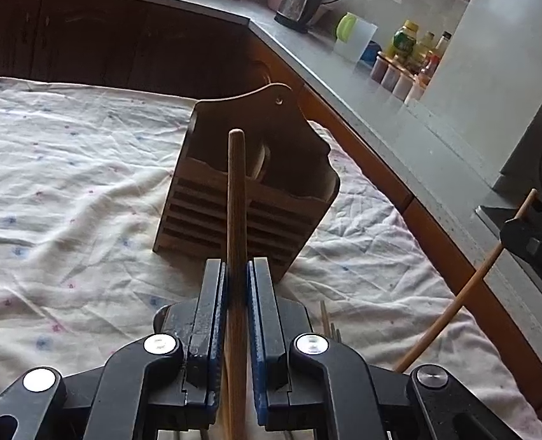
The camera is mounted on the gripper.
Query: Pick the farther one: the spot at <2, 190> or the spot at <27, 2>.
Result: spot at <27, 2>
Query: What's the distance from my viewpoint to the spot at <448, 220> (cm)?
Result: 63.0
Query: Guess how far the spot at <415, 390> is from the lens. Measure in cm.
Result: 6.8
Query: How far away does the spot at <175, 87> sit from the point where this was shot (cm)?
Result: 133.2
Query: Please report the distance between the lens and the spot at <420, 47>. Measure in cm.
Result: 125.2
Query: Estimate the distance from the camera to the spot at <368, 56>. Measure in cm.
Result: 142.8
